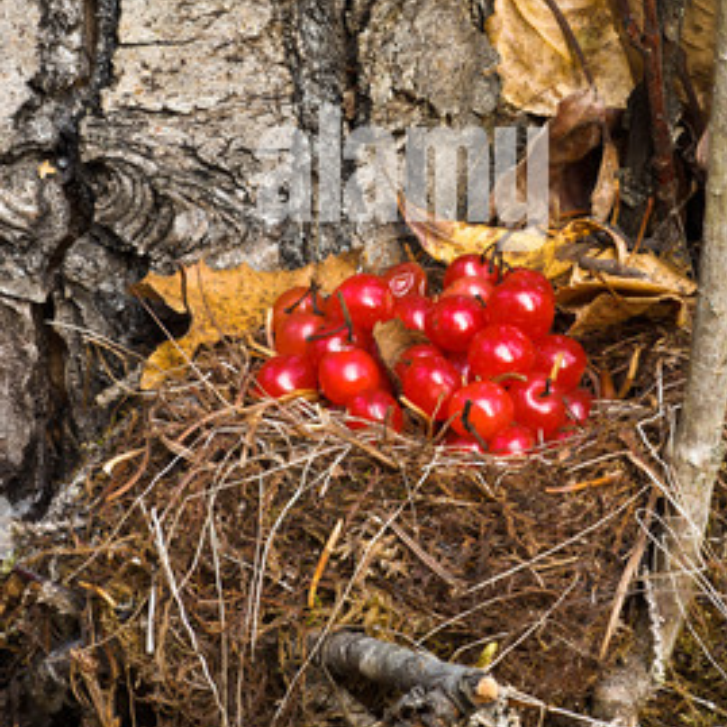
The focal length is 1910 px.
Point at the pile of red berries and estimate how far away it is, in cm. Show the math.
Pixel: (449, 360)
Edges: (271, 331), (582, 371)
Apparent size = √((582 - 271)² + (371 - 331)²) = 314 px
Actual size ≈ 6.4 cm
Depth = focal length · actual size / apparent size = 1910 · 6.4 / 314 = 38.9 cm
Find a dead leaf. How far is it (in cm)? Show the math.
Pixel: (225, 304)
Edges: (141, 371), (360, 252)
Apparent size = √((360 - 141)² + (371 - 252)²) = 249 px
Actual size ≈ 5.4 cm
Depth = focal length · actual size / apparent size = 1910 · 5.4 / 249 = 41.4 cm
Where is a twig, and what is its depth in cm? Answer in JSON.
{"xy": [414, 698], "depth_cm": 34.1}
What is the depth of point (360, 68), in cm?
43.4
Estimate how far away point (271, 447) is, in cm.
38.1
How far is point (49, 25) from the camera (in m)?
0.419
